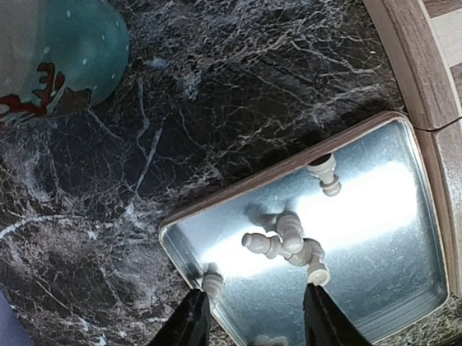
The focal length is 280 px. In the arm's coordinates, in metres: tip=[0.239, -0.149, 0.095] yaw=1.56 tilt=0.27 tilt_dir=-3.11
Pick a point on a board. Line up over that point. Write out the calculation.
Board: at (454, 49)
Where the gripper would land: (257, 217)
Gap right in the image ≈ 0.114 m
Gap up in the image ≈ 0.103 m
Image right, in the arm's axes = (cos(yaw), sin(yaw)) = (cos(1.56), sin(1.56)) = (0.011, 1.000)
Image up, in the arm's axes = (-sin(yaw), cos(yaw)) = (-1.000, 0.011)
Move = gap right · image right + gap up · image up = 0.114 · (0.011, 1.000) + 0.103 · (-1.000, 0.011) = (-0.102, 0.115) m
Goal = tip + move = (0.239, -0.149) + (-0.102, 0.115) = (0.137, -0.034) m
Length of the move = √((-0.102)² + 0.115²) = 0.154 m
Lined up before the move (within 0.02 m)? 0.154 ≥ 0.02, so no
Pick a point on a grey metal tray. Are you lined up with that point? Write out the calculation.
Grey metal tray: at (375, 231)
Where the gripper would land: (257, 217)
Gap right in the image ≈ 0.079 m
Gap up in the image ≈ -0.013 m
Image right, in the arm's axes = (cos(yaw), sin(yaw)) = (cos(1.56), sin(1.56)) = (0.011, 1.000)
Image up, in the arm's axes = (-sin(yaw), cos(yaw)) = (-1.000, 0.011)
Move = gap right · image right + gap up · image up = 0.079 · (0.011, 1.000) + (-0.013) · (-1.000, 0.011) = (0.014, 0.079) m
Goal = tip + move = (0.239, -0.149) + (0.014, 0.079) = (0.253, -0.070) m
Length of the move = √(0.014² + 0.079²) = 0.080 m
Lined up (within 0.02 m)? 0.080 ≥ 0.02, so no
